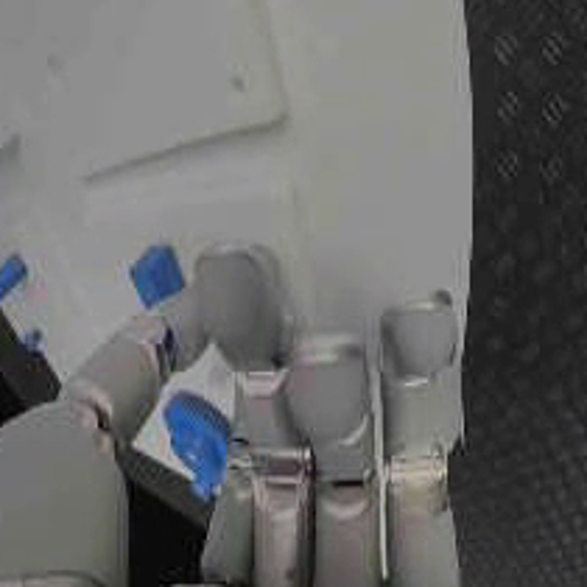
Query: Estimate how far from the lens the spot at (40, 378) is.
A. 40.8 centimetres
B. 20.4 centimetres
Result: A
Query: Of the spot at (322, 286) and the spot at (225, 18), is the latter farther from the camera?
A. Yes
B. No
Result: B
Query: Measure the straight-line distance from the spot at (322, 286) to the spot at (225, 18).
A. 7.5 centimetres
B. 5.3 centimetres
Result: A
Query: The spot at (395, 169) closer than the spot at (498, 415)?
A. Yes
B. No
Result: A
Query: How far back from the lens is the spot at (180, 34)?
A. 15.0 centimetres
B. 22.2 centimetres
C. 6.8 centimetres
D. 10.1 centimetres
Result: D
